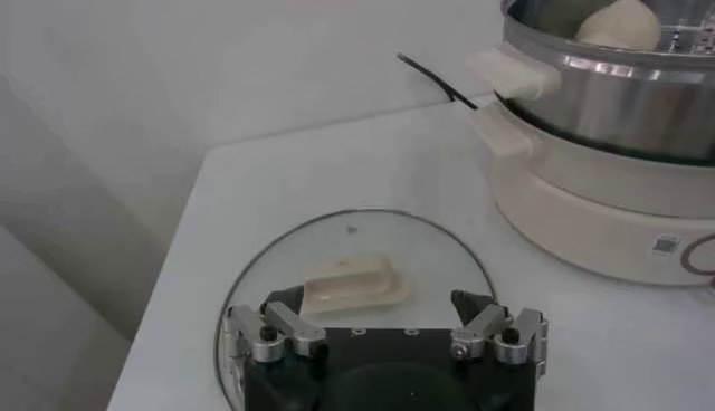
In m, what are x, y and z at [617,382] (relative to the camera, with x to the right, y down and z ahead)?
(0.208, 0.141, 0.293)

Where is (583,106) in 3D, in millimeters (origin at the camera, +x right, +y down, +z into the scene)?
(170, -76, 275)

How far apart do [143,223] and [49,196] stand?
0.162 metres

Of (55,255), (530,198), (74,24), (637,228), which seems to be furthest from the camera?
(55,255)

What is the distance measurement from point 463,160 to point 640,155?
274 mm

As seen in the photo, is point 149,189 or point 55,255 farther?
point 55,255

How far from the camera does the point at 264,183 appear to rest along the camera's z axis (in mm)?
559

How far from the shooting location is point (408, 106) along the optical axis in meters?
0.659

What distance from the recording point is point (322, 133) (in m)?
0.641

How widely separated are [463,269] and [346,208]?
175 millimetres

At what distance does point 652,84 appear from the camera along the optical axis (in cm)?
23.9

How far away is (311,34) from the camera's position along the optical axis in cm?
56.5

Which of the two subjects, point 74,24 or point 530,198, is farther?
point 74,24

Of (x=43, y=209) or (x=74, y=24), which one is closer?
(x=74, y=24)

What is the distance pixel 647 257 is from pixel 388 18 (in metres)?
0.465

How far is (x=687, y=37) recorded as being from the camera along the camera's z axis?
0.390 m

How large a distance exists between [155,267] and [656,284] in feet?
2.865

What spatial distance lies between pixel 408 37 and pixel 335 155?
22.3cm

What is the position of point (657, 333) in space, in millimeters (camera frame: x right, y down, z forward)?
(258, 109, 315)

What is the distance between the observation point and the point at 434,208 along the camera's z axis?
1.540 feet

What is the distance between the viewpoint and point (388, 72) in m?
0.617

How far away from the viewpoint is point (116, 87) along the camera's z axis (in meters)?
0.577

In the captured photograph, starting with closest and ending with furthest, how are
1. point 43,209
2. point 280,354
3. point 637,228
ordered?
point 280,354 → point 637,228 → point 43,209
